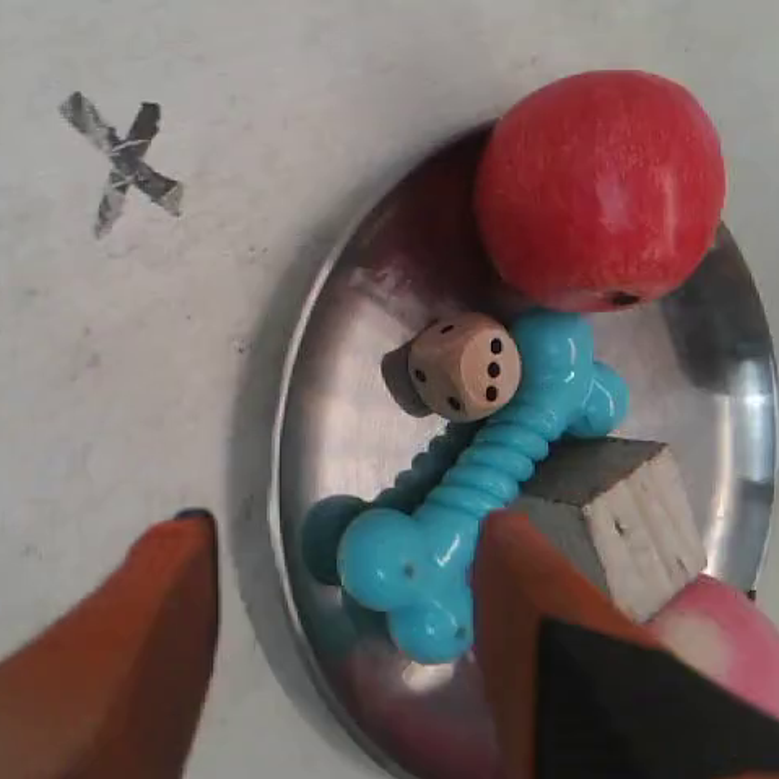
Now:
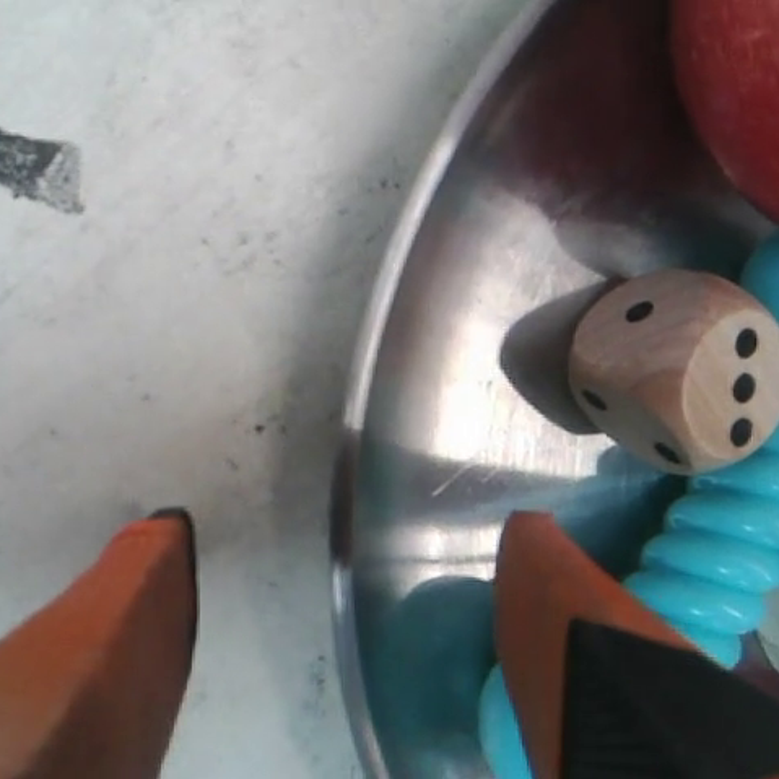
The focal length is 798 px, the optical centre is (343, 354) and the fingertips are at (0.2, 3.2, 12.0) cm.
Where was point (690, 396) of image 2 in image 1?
[465, 365]
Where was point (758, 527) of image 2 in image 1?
[505, 463]
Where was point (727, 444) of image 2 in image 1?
[484, 398]
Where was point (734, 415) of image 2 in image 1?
[488, 383]
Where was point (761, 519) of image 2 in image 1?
[507, 459]
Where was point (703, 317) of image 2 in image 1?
[475, 328]
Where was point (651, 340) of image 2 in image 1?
[450, 339]
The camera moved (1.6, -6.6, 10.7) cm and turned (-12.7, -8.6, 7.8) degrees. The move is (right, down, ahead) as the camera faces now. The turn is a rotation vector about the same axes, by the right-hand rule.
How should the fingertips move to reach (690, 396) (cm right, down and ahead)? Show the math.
Same point in image 1: (465, 365)
Lens distortion: small
With the camera's turn undone = (465, 365) rotated by (12.7, 8.6, -7.8) degrees = (584, 157)
Parallax in y = 157 - 396 = -239 px
Pixels from centre = 157 - 354 = -197 px
Depth = (focal length · move down - pixels from centre · move ahead) / parallax = (798 · (-6.6) - (-197) · 10.7) / (-239) = (-5266.8 - (-2107.9)) / (-239) = -3158.9 / (-239) = 13.2 cm
Right of the camera = (x - centre x) · depth / focal length = (690 - 343) · 13.2 / 798 = 5.7 cm
Down from the camera = (y - centre y) · depth / focal length = (396 - 354) · 13.2 / 798 = 0.7 cm
From the fingertips = (right, down, depth) - fingertips = (5.7, 0.7, 13.2) - (0.2, 3.2, 12.0) = (5.5, -2.5, 1.2) cm
Would the fingertips close on that exact spot? no
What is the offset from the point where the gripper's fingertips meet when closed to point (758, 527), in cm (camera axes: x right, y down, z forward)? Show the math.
Same point in image 1: (505, 463)
Lens distortion: small
With the camera's turn undone = (505, 463) rotated by (12.7, 8.6, -7.8) degrees = (636, 254)
Parallax in y = 254 - 527 = -273 px
Pixels from centre = 254 - 354 = -100 px
Depth = (focal length · move down - pixels from centre · move ahead) / parallax = (798 · (-6.6) - (-100) · 10.7) / (-273) = (-5266.8 - (-1070)) / (-273) = -4196.8 / (-273) = 15.4 cm
Right of the camera = (x - centre x) · depth / focal length = (758 - 343) · 15.4 / 798 = 8.0 cm
Down from the camera = (y - centre y) · depth / focal length = (527 - 354) · 15.4 / 798 = 3.3 cm
From the fingertips = (right, down, depth) - fingertips = (8.0, 3.3, 15.4) - (0.2, 3.2, 12.0) = (7.8, 0.1, 3.4) cm
Would the fingertips close on that exact spot? no
